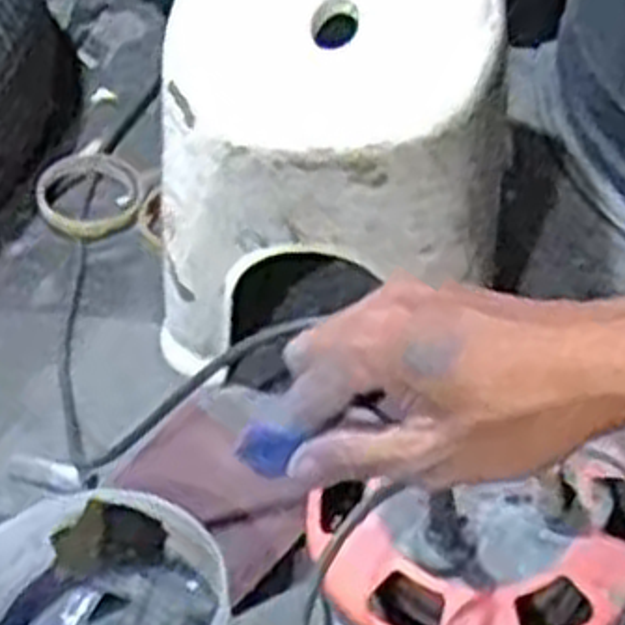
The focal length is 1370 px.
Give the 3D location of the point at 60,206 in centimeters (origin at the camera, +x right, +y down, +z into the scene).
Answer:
(-20.1, -8.5, 109.4)

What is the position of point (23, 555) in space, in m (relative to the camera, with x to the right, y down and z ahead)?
(-0.178, 0.149, 0.845)

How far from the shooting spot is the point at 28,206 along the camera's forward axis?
1.103 m

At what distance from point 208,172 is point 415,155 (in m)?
0.133

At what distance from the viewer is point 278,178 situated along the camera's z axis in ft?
2.785

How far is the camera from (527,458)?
1.573 feet

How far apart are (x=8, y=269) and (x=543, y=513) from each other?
1.600 feet

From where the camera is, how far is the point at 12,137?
107.6 cm

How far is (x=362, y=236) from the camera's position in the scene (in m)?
0.870

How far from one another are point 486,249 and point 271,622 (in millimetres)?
280

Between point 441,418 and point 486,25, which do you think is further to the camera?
point 486,25

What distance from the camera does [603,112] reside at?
1041 millimetres

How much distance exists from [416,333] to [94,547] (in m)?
0.439

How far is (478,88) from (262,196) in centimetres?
15.1

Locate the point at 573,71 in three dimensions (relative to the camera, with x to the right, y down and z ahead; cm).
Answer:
(20.7, -19.0, 108.8)

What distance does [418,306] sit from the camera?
0.496 meters

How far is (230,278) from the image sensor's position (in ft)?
2.995

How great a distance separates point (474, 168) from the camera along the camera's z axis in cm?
87.9

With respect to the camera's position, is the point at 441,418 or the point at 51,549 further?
the point at 51,549

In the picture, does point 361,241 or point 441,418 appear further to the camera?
point 361,241

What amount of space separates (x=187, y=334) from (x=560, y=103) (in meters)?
0.374
